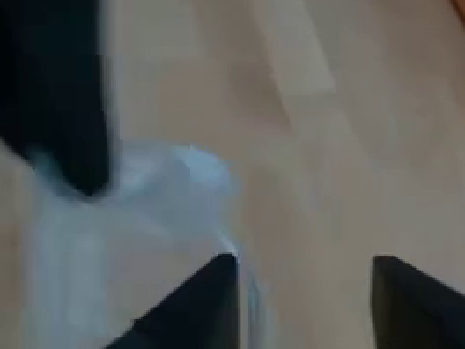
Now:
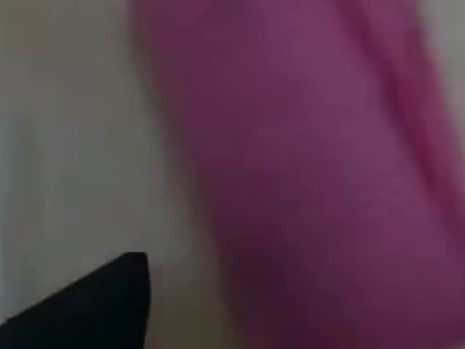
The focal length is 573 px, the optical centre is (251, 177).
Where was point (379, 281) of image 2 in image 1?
out of view
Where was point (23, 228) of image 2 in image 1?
out of view
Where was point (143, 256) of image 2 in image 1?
on the gripper
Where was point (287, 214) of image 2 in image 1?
out of view
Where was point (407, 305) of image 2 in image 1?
out of view
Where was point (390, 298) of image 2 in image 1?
out of view
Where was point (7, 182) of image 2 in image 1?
out of view
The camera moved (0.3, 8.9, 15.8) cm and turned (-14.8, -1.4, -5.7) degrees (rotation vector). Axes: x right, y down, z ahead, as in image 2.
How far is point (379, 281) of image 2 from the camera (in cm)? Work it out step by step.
In image 1: out of view, so can't triangulate
Estimated depth ≈ 9.6 cm
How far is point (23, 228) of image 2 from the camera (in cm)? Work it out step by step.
In image 1: out of view, so can't triangulate
Estimated depth ≈ 12.4 cm
